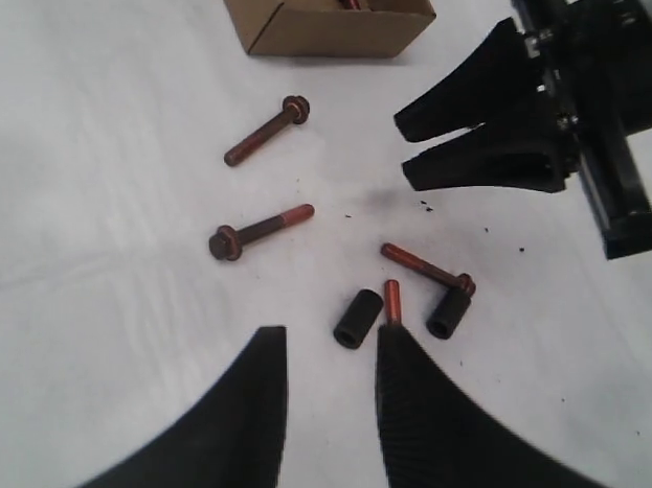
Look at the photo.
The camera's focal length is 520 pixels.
**I'd like the distance from the camera to the surface at (356, 337). Round it. Use a full sentence.**
The surface at (356, 337) lies at roughly 0.30 m from the camera.

**I'd like the distance from the camera to the surface at (52, 369). Round it. Use a full sentence.**
The surface at (52, 369) lies at roughly 0.22 m from the camera.

**I'd like the distance from the camera to the surface at (263, 439). Round it. Use a full sentence.**
The surface at (263, 439) lies at roughly 0.09 m from the camera.

**I'd like the distance from the camera to the surface at (156, 245). Round it. Use a full sentence.**
The surface at (156, 245) lies at roughly 0.27 m from the camera.

**I'd like the distance from the camera to the surface at (324, 403). Round it. Use a full sentence.**
The surface at (324, 403) lies at roughly 0.29 m from the camera.

